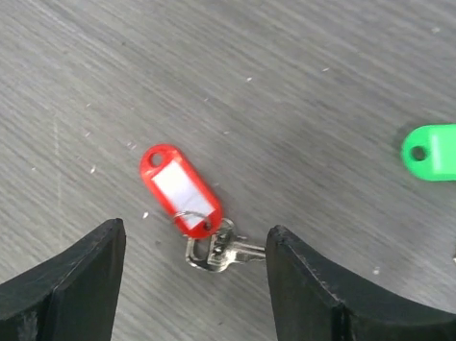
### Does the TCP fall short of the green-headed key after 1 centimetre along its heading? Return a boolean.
true

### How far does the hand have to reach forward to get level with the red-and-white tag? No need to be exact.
4 centimetres

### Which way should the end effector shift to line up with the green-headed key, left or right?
right

